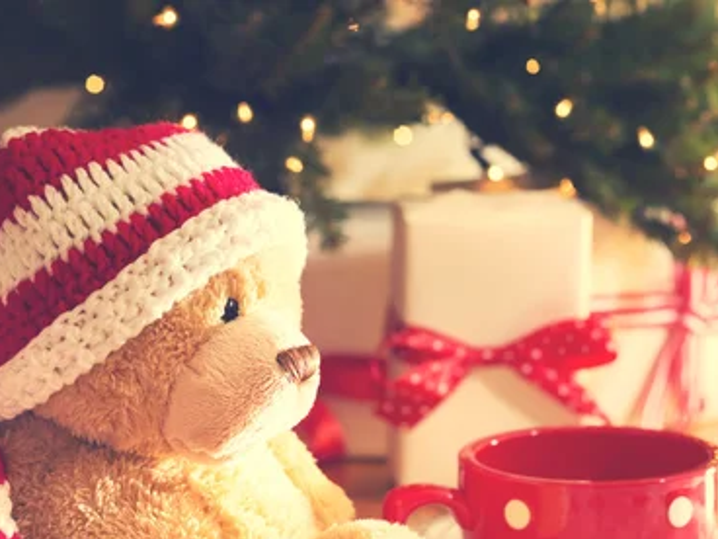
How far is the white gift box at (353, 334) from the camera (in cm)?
106.2
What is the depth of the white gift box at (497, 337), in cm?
94.5
